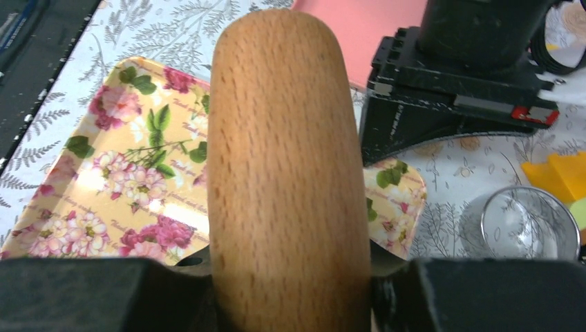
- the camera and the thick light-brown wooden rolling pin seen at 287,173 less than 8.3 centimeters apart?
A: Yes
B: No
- A
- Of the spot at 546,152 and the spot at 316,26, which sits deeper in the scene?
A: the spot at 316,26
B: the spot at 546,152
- B
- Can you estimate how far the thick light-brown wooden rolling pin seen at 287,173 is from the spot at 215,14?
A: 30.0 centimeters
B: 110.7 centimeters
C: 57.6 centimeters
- A
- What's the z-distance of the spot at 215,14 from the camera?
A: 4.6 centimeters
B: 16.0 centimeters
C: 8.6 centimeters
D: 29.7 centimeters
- D
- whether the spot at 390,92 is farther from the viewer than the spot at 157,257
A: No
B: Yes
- A
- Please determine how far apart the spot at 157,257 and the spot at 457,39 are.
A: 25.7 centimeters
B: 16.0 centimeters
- A
